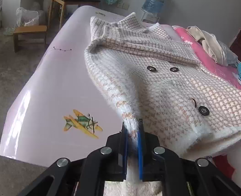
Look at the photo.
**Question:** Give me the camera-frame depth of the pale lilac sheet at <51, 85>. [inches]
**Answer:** Somewhere near 10.5 inches.

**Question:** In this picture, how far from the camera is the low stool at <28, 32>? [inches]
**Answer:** 33.4 inches from the camera.

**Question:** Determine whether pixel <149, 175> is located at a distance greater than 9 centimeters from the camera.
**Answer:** no

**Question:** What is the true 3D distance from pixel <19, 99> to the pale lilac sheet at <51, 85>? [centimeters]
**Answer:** I get 7.9 centimeters.

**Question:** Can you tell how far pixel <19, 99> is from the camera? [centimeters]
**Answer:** 23.4 centimeters.

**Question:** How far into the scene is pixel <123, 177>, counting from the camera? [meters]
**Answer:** Estimated at 0.069 meters.

